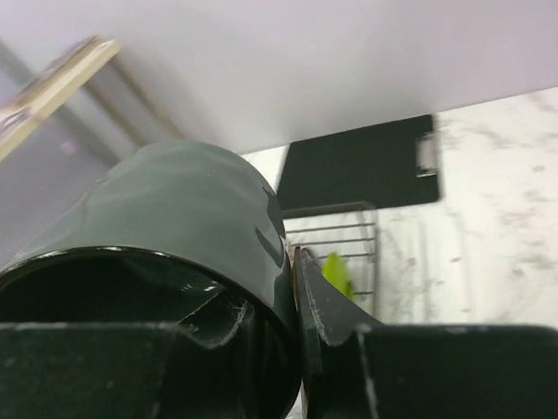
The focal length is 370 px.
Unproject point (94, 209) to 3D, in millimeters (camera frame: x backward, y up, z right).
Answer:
(-92, 0, -46)

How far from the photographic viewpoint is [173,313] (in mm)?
153

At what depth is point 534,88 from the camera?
60.5cm

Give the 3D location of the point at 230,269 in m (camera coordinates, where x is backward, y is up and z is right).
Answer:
(-0.088, -0.014, -0.012)

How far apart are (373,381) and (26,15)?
892 mm

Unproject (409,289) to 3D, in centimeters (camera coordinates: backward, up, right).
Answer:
(-49.2, -10.8, 17.8)

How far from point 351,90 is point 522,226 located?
36.8 centimetres

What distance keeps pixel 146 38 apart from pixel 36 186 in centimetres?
41.7

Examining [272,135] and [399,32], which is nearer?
[399,32]

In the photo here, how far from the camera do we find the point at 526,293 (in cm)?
42.7

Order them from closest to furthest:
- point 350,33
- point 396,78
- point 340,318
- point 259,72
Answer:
1. point 340,318
2. point 350,33
3. point 396,78
4. point 259,72

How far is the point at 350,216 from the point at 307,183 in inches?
5.08

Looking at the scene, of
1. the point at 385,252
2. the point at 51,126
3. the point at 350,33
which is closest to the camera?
the point at 385,252

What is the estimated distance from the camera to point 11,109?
0.577 m

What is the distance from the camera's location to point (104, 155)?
37.32 inches

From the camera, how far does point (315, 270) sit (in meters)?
0.117

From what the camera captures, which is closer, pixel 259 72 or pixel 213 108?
pixel 259 72

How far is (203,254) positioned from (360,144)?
0.666 m

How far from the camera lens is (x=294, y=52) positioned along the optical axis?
0.641 m

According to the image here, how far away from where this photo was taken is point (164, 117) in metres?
0.725

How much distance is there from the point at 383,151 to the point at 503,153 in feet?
0.639

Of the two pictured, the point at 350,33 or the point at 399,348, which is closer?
the point at 399,348

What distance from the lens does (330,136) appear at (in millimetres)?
766
